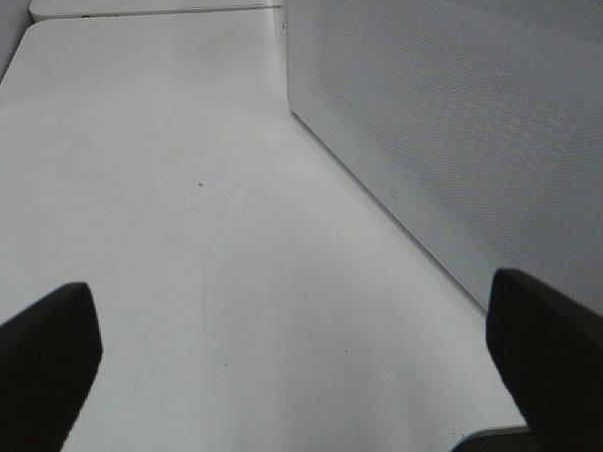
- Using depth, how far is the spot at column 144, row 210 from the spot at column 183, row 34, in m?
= 0.306
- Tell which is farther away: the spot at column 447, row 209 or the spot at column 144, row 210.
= spot at column 144, row 210
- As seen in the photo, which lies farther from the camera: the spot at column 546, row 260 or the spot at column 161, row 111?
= spot at column 161, row 111
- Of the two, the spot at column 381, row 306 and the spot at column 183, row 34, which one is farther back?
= spot at column 183, row 34
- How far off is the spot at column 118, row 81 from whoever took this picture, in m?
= 0.593
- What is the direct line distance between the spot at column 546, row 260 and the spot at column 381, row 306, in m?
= 0.137
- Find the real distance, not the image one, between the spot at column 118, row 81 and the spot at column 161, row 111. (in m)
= 0.084
